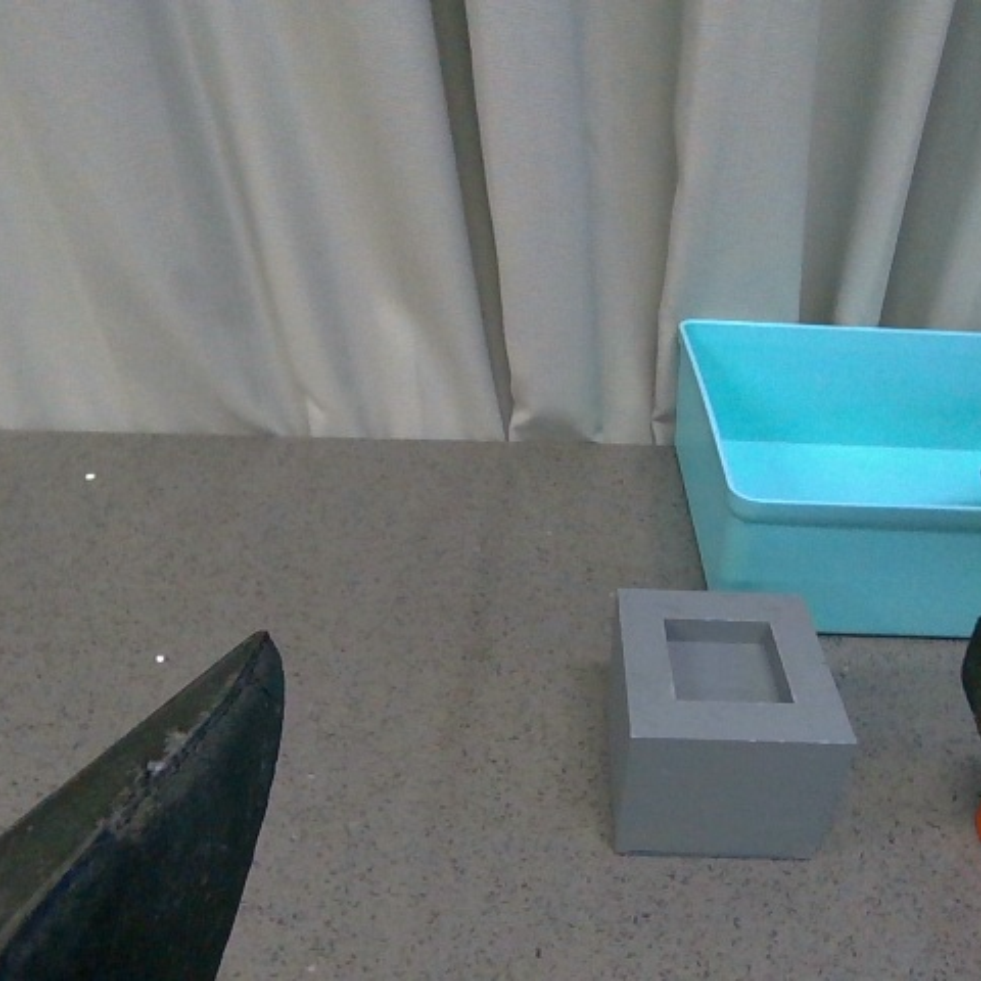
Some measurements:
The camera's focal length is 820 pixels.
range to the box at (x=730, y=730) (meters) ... 0.327
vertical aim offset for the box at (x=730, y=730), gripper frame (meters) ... 0.176 down
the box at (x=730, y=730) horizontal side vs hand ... right
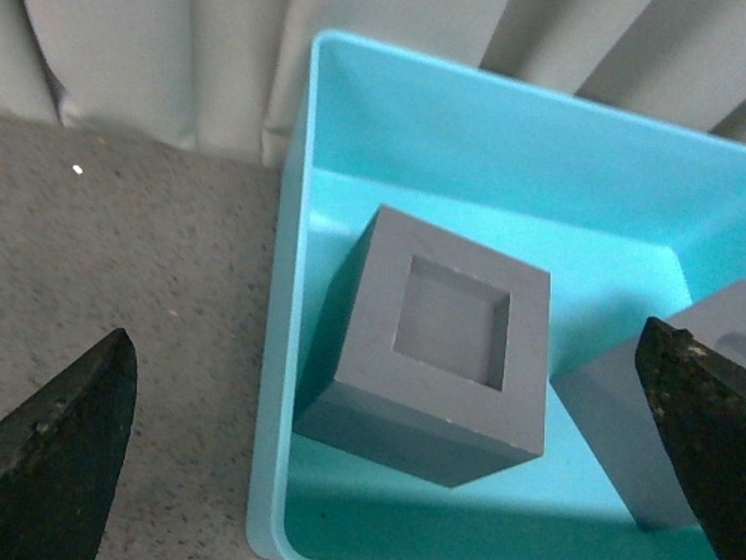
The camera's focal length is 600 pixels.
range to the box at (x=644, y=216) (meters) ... 0.416
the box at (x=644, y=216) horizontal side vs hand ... right
